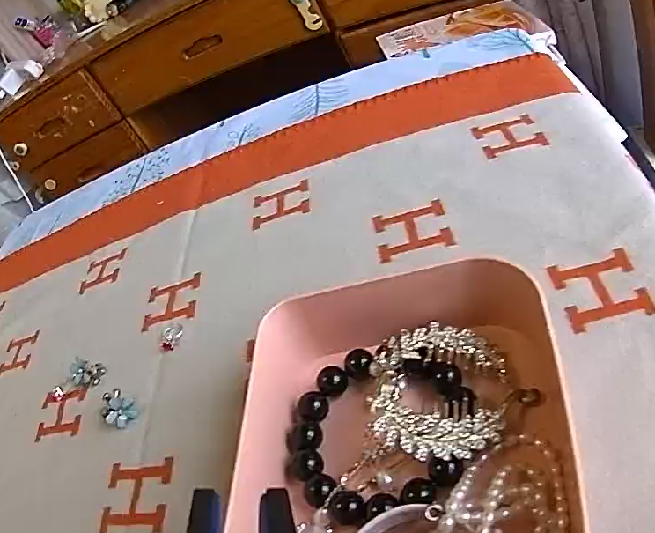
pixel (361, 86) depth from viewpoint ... 0.498 m.
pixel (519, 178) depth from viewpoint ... 0.324 m.
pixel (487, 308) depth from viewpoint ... 0.245 m.
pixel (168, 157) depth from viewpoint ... 0.564 m.
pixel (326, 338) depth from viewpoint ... 0.268 m.
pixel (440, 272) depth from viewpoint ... 0.236 m.
